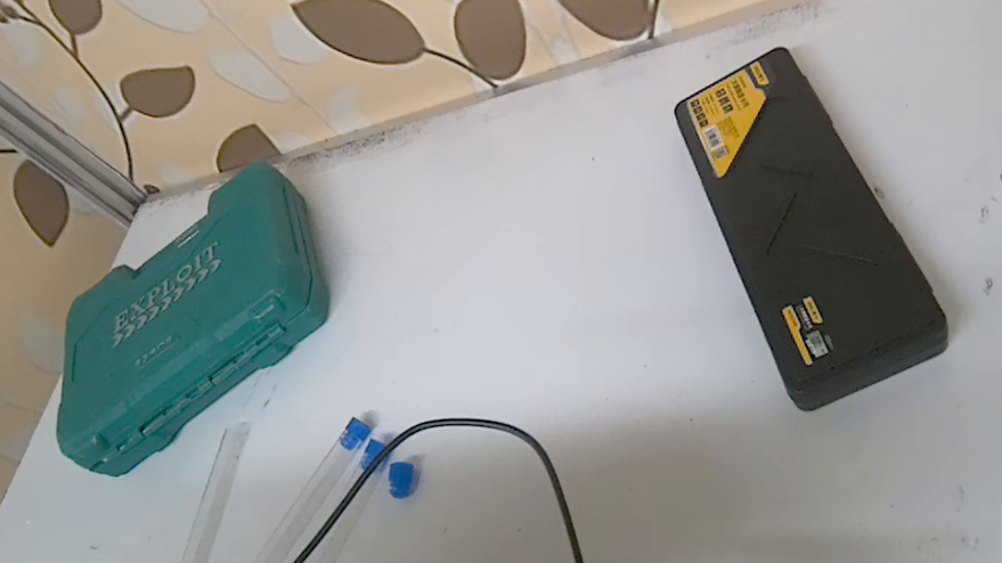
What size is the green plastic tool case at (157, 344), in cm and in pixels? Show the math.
Real size ≈ 26.2 cm
Endpoints: (57, 423), (308, 227)
Size in the image = √((308 − 57)² + (423 − 227)²) = 318 px
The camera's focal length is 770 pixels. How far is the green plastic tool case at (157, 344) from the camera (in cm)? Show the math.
Distance = focal length × real size ÷ size in the image = 770 × 26.2 ÷ 318 = 63.4 cm
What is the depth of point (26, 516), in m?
0.70
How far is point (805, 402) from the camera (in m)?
0.43
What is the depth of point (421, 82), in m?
0.73
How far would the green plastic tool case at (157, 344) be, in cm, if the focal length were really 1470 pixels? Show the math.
Distance = focal length × real size ÷ size in the image = 1470 × 26.2 ÷ 318 = 121.1 cm
